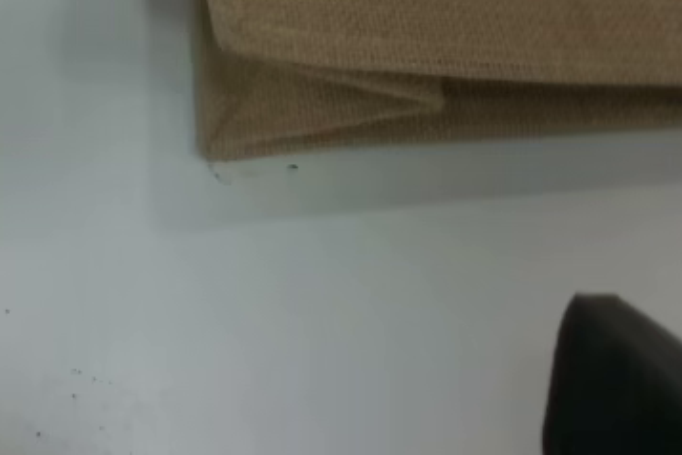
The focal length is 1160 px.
How much approach distance remains between the fingertips and the bag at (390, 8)? Answer in millimetres. Use a full sentence.
The forward distance from the fingertips along the gripper's pointing direction to the bag is 217 mm.

Where does the bag sit laterally compared with the fingertips? Answer in millimetres. Use a full sentence.
Centering the tool tip on the bag calls for a sideways translation of 57 mm to the right.

